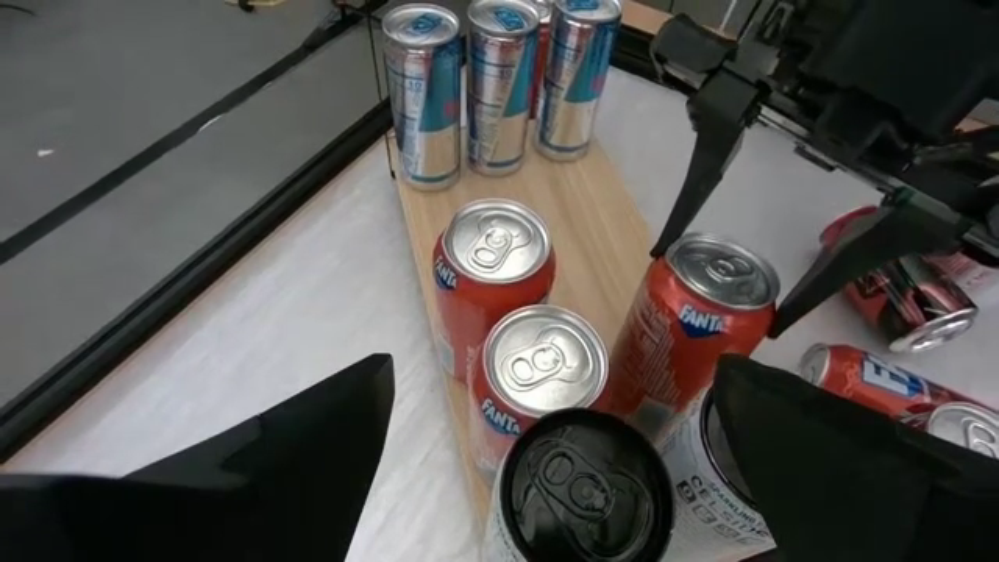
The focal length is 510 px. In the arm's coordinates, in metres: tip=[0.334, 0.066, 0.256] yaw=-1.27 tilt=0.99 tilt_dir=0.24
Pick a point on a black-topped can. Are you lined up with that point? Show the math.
Black-topped can: pixel (581, 487)
Spot straight below the gripper: (518, 463)
Gap right in the picture: about 0.020 m
Gap up in the picture: about -0.007 m
Picture right, in the arm's axes = (cos(yaw), sin(yaw)) = (cos(-1.27), sin(-1.27)) = (0.296, -0.955)
Picture up, in the arm's axes = (-sin(yaw), cos(yaw)) = (0.955, 0.296)
Move = gap right * picture right + gap up * picture up = 0.020 * (0.296, -0.955) + (-0.007) * (0.955, 0.296) = (-0.001, -0.021) m
New position = tip + move = (0.334, 0.066) + (-0.001, -0.021) = (0.333, 0.045) m
Distance to move = sqrt((-0.001)^2 + (-0.021)^2) = 0.021 m
Lined up (within 0.02 m)? 0.021 >= 0.02, so no
